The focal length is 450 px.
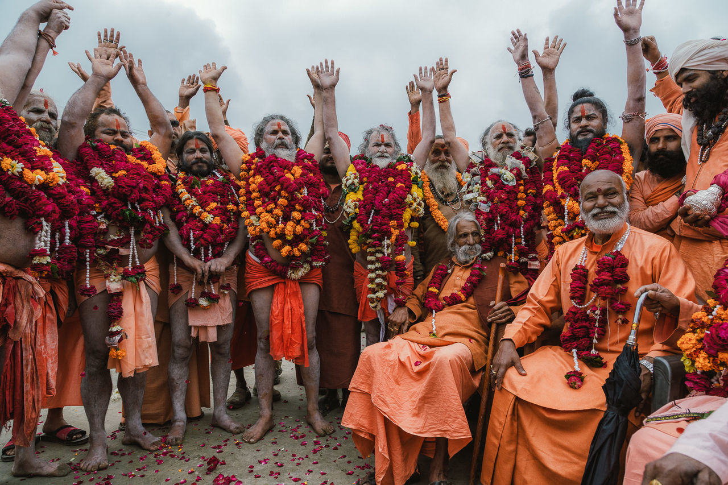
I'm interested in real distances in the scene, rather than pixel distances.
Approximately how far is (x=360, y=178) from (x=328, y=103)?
1011mm

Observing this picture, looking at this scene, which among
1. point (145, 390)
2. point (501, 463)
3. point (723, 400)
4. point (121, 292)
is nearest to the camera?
point (723, 400)

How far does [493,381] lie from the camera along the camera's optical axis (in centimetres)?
359

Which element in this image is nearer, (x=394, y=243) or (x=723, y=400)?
(x=723, y=400)

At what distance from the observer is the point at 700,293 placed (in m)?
3.40

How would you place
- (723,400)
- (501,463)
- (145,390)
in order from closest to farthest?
(723,400) → (501,463) → (145,390)

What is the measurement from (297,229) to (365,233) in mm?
734

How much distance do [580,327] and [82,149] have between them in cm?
457

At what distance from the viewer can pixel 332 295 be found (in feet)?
17.5

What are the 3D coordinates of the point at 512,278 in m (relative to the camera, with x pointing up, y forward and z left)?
(-0.36, 4.54, -1.51)

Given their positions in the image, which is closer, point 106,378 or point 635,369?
point 635,369

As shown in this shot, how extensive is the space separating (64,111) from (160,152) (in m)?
1.04

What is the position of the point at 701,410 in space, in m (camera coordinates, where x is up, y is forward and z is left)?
(-0.88, 2.34, -1.77)

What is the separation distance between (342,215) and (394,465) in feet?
9.37

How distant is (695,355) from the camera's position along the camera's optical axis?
2.54 meters

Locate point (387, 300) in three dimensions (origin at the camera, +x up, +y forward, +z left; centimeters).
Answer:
(-62, 480, -25)

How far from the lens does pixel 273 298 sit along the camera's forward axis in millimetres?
4629

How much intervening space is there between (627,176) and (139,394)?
5.02 metres

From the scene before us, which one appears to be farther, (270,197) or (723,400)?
(270,197)

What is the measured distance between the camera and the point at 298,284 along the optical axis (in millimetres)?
4715

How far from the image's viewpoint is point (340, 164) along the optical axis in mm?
5160

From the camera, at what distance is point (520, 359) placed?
3666 mm

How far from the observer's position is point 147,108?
193 inches
